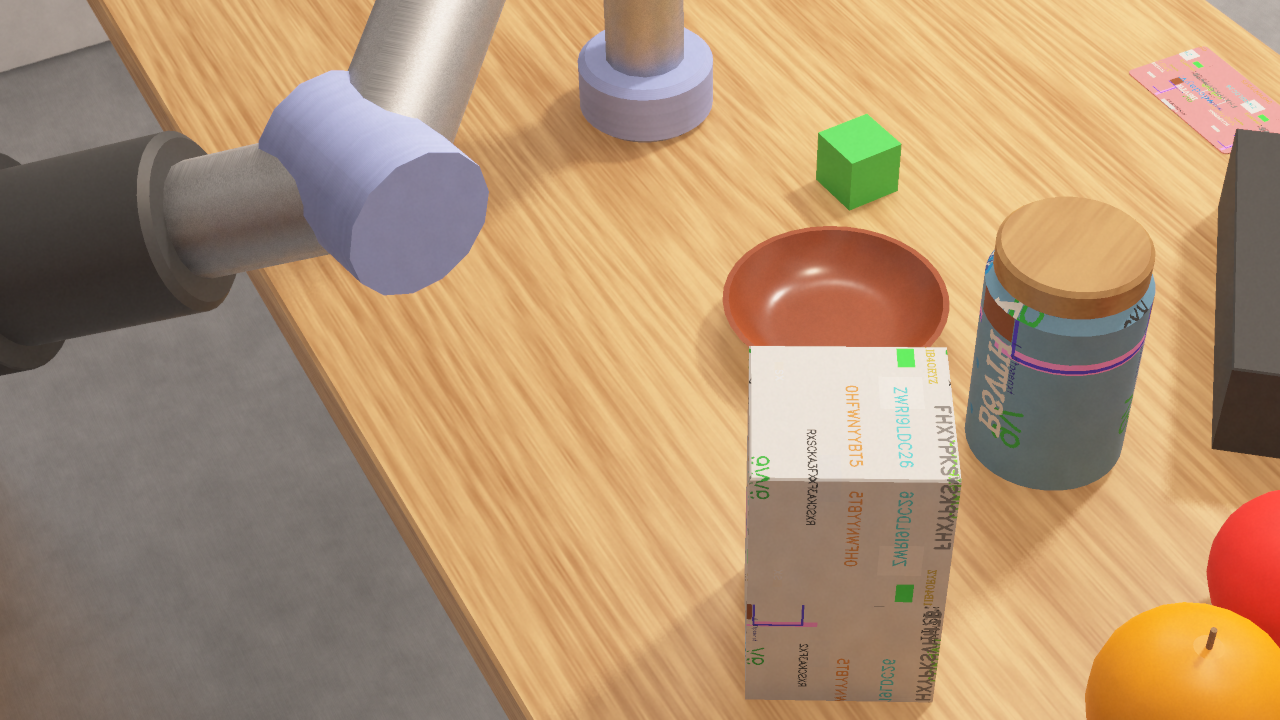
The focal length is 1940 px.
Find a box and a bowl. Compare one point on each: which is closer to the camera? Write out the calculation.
Box: at (848, 521), depth ≈ 70.7 cm
Bowl: at (835, 291), depth ≈ 95.6 cm
Comparison: 70.7 < 95.6
Closer: box
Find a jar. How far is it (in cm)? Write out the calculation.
Pixel: (1059, 342)
Opposite edges: (1042, 489), (1080, 197)
Span in the image = √((1080 − 1042)² + (489 − 197)²) = 294 px
Real span ≈ 13.0 cm
Distance from the camera = focal length × real span / span in the image = 1940 × 13.0 / 294 = 85.8 cm
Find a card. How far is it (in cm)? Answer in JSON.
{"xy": [1209, 96], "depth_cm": 106.9}
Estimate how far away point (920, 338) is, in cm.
91.8
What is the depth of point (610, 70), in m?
1.042
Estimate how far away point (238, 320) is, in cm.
236.6
